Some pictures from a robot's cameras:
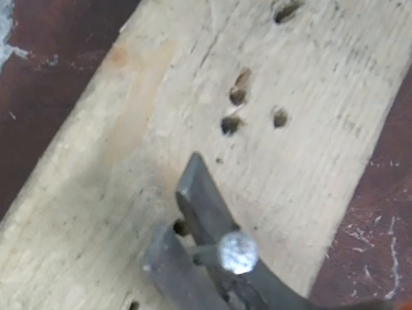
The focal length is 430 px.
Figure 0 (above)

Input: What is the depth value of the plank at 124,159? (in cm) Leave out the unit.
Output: 11.5
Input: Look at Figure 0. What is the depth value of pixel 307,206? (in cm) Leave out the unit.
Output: 13.3
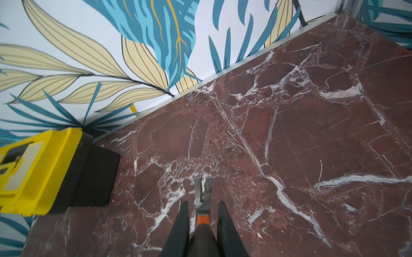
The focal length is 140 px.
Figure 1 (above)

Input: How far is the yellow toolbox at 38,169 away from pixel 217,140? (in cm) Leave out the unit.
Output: 37.1
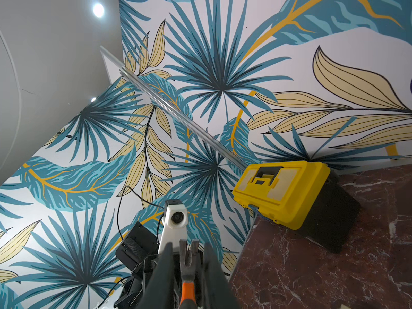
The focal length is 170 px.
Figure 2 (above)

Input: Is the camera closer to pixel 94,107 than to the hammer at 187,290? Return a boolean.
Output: false
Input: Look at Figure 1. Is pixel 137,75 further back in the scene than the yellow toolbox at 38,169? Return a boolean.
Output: true
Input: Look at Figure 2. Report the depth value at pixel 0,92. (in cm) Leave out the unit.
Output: 132.7
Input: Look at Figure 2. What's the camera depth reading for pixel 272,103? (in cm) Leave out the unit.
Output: 58.4
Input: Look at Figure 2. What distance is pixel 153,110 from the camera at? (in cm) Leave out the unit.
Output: 86.6
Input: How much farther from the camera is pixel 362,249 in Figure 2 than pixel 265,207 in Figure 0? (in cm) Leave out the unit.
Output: 30.7
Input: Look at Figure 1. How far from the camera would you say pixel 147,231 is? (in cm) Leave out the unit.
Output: 32.2
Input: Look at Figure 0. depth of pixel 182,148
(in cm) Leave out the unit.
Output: 12.3
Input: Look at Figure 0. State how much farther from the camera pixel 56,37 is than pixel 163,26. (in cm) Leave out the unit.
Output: 3.0
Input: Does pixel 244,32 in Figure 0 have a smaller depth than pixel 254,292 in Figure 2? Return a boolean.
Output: true
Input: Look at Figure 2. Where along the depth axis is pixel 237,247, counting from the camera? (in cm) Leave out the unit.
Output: 85.7
